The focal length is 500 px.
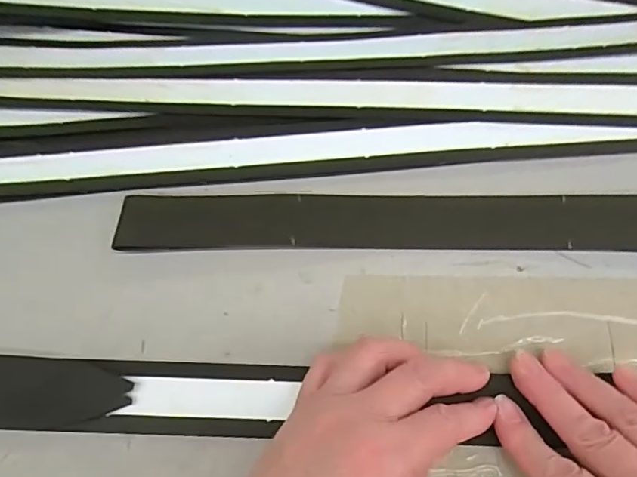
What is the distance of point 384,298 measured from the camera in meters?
0.272

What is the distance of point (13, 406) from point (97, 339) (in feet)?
0.155

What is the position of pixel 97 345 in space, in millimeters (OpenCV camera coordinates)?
(-114, 56, 276)

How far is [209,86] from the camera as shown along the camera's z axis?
339mm

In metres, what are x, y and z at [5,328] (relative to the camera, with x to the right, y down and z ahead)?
(-0.161, 0.047, 0.281)

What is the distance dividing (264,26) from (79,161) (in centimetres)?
15.4

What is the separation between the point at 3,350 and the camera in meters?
0.277

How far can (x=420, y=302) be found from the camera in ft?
0.886

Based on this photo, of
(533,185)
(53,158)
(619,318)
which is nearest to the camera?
(619,318)

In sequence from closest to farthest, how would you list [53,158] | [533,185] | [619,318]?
1. [619,318]
2. [533,185]
3. [53,158]

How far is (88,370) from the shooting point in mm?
270

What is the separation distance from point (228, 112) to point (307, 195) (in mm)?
78

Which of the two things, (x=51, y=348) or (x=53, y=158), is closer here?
(x=51, y=348)

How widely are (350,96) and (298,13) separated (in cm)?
8.5

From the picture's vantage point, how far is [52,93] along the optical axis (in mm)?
345

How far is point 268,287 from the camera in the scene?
11.02 inches

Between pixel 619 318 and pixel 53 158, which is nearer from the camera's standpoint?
pixel 619 318

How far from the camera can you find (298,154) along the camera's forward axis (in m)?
0.316

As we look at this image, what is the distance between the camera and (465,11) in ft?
1.148

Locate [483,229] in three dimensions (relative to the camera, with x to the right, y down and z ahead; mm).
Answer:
(98, -5, 288)

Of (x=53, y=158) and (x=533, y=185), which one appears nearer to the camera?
(x=533, y=185)

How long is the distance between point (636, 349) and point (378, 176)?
175 millimetres

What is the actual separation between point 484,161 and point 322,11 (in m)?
0.162
